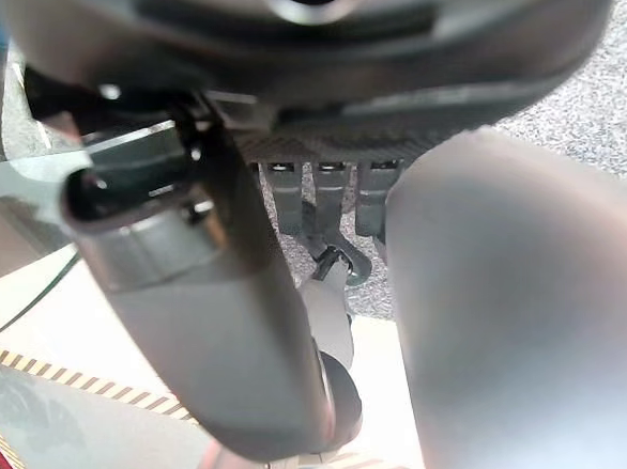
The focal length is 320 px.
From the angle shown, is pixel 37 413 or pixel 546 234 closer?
pixel 546 234

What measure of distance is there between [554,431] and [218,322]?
78 millimetres

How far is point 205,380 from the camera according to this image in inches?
3.03

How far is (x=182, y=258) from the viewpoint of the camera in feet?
0.195

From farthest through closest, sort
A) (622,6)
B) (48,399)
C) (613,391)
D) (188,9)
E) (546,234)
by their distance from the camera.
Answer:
(48,399), (622,6), (546,234), (613,391), (188,9)

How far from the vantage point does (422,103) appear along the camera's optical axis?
56mm

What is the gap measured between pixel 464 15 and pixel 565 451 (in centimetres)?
8.6

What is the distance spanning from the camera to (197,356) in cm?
7.3

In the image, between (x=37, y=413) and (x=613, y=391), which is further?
(x=37, y=413)

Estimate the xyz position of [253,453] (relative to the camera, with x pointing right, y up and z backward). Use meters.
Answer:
(-0.018, -0.065, -0.093)

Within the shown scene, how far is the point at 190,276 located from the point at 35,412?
5.191ft

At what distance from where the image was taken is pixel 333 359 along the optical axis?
1.167 feet

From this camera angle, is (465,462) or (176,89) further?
(465,462)

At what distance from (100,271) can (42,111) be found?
0.029 meters

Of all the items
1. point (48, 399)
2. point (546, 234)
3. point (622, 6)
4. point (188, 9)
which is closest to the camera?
point (188, 9)

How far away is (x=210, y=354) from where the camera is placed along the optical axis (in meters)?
0.073

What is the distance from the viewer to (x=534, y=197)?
115 millimetres

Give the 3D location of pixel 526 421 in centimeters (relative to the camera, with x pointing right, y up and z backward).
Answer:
(4.9, -4.3, -7.5)

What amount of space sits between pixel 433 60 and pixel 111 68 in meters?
0.048

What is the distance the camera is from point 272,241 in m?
0.080

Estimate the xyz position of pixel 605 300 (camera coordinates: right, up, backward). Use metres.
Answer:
(0.073, -0.017, -0.083)

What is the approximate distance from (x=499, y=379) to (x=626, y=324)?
0.031 m

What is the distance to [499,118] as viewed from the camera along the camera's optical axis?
63 millimetres
